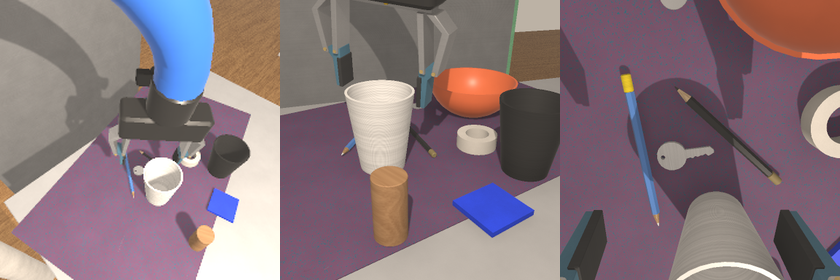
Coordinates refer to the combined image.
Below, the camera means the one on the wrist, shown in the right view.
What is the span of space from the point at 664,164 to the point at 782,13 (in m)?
0.150

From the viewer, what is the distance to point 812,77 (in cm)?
20.2

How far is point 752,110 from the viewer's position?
209 millimetres

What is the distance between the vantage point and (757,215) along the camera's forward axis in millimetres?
240

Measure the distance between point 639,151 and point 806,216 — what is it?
169 mm

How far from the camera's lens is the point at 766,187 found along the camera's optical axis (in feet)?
0.756

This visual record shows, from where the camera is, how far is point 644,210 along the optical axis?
0.237m

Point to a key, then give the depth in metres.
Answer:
[679, 154], 0.216 metres

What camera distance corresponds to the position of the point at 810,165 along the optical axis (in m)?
0.225

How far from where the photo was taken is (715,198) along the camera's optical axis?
0.712 ft

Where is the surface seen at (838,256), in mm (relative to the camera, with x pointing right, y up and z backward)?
(132, -113, -247)

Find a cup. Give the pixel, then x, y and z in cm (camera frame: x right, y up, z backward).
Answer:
(719, 245), at (1.2, -6.4, -14.9)

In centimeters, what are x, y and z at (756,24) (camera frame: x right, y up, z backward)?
(3.7, 7.6, -16.4)

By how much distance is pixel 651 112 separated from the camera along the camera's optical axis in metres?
0.208

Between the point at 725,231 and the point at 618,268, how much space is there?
0.162 meters

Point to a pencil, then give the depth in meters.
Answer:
(640, 144), 0.208 meters
